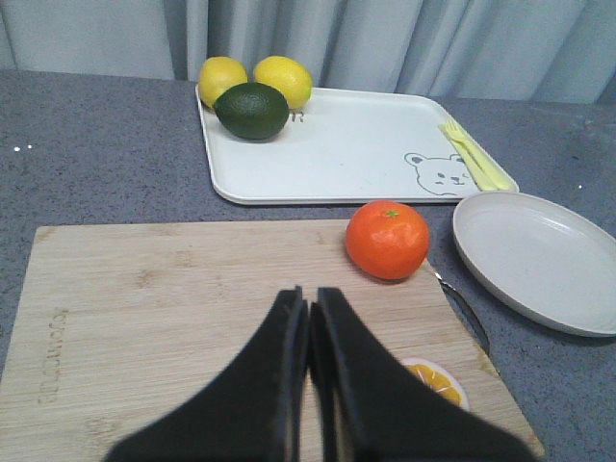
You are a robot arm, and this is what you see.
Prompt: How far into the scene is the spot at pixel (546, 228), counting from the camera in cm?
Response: 53.8 centimeters

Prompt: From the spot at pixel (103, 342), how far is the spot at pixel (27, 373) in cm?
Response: 4.5 centimeters

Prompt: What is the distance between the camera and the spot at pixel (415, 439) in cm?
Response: 5.8 centimeters

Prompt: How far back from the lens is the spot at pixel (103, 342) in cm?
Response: 31.1 centimeters

